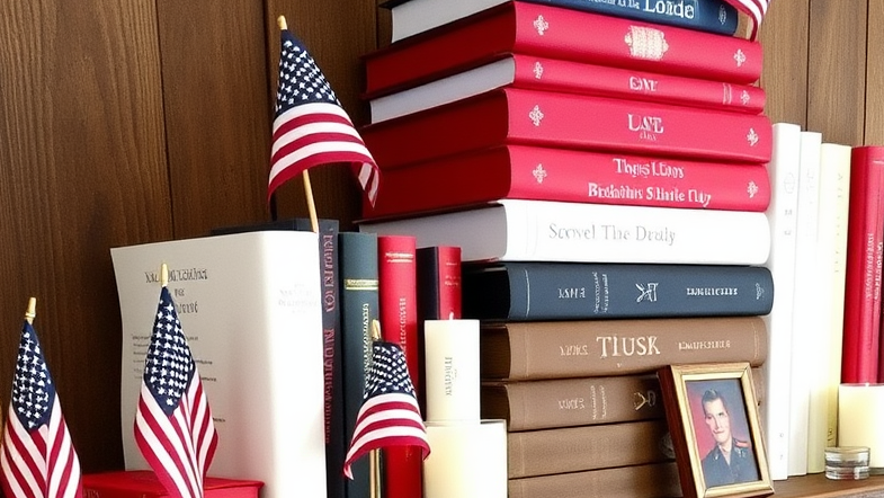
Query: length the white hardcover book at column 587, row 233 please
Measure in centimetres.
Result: 24.7 centimetres
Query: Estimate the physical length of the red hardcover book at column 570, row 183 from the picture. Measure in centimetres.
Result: 24.0 centimetres
